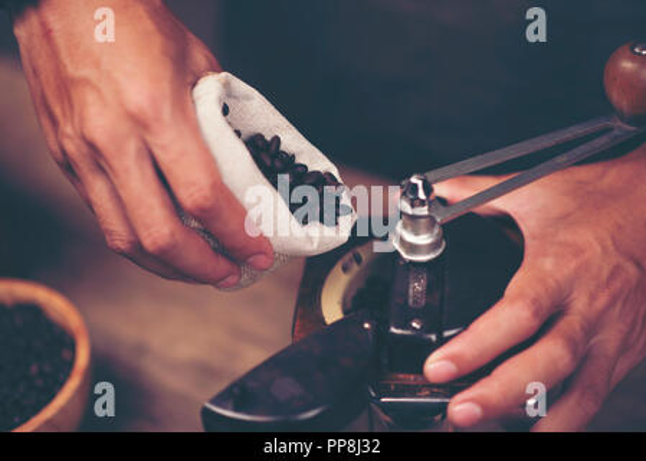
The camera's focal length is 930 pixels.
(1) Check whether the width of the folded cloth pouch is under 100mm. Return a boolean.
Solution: true
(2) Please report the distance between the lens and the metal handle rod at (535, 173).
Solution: approx. 439mm
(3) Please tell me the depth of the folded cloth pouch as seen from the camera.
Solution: approx. 436mm
